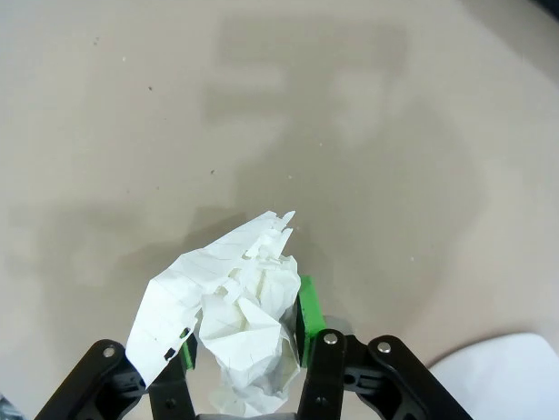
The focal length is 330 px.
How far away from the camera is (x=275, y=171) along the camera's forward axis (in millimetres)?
139

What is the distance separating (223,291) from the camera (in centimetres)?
10.8

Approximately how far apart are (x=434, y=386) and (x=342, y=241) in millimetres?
83

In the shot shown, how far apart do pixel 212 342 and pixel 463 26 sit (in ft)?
0.529

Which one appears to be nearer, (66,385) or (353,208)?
(66,385)

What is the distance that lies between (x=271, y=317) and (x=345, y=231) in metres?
0.059

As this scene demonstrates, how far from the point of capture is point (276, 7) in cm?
11.4

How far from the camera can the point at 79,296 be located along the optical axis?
16.9 centimetres

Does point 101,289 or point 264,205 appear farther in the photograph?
point 101,289

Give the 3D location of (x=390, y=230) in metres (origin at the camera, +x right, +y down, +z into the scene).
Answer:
(0.052, 0.009, 0.148)

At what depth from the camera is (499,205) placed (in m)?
0.141

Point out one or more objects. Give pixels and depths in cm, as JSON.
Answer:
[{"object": "paper", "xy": [244, 312], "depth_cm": 10.6}]

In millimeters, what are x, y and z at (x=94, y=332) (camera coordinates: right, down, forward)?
(-120, 78, 179)

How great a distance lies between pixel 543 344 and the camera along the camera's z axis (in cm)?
15.6

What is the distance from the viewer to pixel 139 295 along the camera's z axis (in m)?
0.166

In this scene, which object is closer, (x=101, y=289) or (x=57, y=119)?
(x=57, y=119)

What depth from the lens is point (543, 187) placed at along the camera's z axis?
5.40 inches

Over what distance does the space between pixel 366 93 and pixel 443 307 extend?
122 mm
